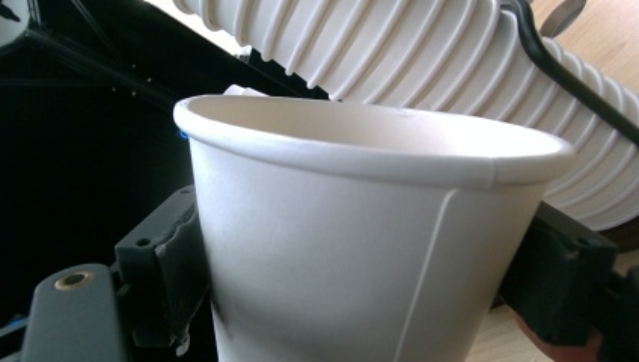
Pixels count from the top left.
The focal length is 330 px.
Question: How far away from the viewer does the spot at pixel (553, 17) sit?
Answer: 0.349 meters

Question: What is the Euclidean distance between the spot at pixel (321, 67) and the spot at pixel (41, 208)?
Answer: 1.495 meters

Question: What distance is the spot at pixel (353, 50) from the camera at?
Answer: 0.147 meters

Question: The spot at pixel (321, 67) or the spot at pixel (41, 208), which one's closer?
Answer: The spot at pixel (321, 67)

